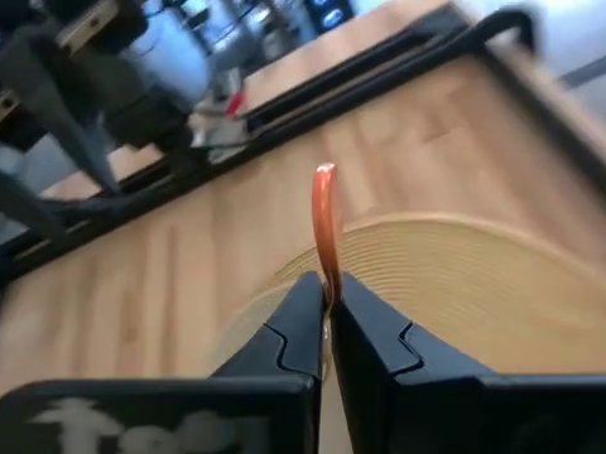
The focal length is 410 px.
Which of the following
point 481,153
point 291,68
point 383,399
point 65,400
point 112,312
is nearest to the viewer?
point 65,400

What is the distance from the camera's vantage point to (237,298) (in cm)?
42.7

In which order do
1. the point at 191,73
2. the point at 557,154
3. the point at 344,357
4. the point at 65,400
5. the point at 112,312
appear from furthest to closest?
the point at 112,312
the point at 191,73
the point at 557,154
the point at 344,357
the point at 65,400

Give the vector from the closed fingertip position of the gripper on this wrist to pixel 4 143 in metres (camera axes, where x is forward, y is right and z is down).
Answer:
(0.108, -0.171, -0.064)

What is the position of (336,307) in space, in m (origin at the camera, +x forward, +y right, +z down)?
(0.090, 0.007, 0.017)

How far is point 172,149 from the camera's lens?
517mm

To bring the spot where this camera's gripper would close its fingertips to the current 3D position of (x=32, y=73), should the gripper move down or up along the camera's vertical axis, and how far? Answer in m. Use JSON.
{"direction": "up", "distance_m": 0.088}

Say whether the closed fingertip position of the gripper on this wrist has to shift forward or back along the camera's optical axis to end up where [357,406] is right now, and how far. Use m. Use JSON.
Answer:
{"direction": "back", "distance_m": 0.030}

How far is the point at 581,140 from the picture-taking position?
13.63 inches

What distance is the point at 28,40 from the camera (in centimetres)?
18.1

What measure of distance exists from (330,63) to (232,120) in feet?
0.508

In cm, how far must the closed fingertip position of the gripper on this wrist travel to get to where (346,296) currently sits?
2.0

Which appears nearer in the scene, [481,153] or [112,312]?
[481,153]

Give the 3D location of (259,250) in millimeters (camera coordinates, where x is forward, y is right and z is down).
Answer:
(450, -48, 25)

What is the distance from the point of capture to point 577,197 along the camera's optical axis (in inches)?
13.12

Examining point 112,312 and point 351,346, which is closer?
point 351,346

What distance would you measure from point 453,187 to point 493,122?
3.24 inches

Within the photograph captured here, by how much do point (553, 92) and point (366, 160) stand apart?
186 millimetres

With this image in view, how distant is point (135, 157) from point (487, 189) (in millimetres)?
525

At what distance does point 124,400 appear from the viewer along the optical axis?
33 millimetres

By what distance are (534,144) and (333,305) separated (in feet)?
1.189

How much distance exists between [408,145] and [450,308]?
0.187m

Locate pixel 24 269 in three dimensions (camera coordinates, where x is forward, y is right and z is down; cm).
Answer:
(61.9, -42.9, 6.5)

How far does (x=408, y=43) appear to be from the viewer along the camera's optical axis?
0.500 m

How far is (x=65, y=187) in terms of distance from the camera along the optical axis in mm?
707

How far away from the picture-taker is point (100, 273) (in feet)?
1.797

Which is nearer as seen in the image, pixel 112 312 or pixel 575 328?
pixel 575 328
